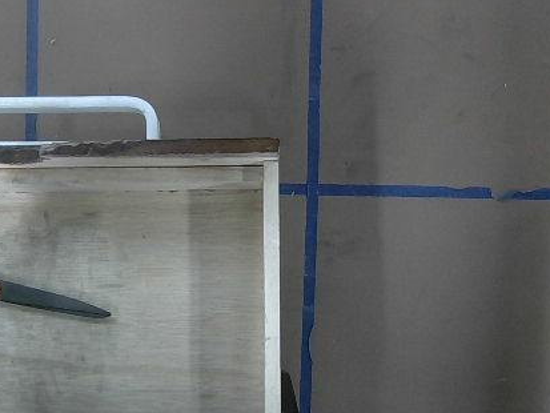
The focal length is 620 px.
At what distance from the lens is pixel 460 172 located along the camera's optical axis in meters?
0.54

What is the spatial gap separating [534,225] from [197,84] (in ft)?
1.04

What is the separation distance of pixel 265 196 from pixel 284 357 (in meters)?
0.21

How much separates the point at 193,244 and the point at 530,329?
316 millimetres

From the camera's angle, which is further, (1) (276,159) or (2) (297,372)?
(2) (297,372)

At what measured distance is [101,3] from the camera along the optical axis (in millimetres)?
536

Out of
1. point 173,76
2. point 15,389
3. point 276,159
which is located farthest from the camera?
point 173,76

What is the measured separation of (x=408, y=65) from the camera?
54.1 cm

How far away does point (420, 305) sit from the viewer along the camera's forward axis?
1.775 ft

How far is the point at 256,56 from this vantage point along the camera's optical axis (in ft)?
1.77

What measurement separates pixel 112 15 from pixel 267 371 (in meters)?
0.34

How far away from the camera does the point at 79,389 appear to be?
41.7 cm

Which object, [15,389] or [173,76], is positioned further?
[173,76]

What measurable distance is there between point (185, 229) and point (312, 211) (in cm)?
14.9

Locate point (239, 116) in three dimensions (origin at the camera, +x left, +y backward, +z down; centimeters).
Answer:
(3.1, -53.9, -7.8)

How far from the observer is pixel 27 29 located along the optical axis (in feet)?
1.75

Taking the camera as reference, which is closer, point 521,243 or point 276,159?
point 276,159

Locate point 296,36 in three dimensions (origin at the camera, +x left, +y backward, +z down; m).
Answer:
(-0.018, -0.539, -0.146)

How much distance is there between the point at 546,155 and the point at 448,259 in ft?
0.40

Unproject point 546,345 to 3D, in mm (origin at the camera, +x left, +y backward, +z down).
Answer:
(-239, -543, 123)

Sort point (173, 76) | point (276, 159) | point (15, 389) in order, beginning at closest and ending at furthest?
point (276, 159), point (15, 389), point (173, 76)

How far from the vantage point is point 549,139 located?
1.782 feet

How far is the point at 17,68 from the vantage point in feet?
1.75
